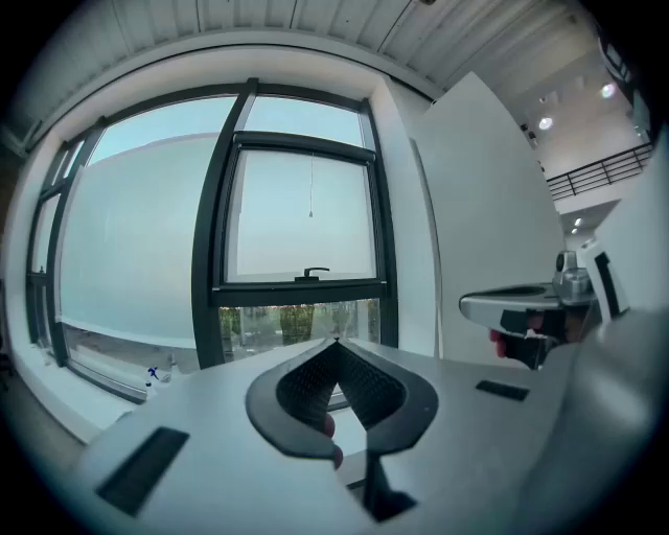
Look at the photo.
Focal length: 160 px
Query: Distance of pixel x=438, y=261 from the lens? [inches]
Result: 22.4 inches
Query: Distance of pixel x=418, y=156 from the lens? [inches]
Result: 24.8 inches
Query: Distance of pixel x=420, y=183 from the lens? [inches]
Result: 24.6 inches
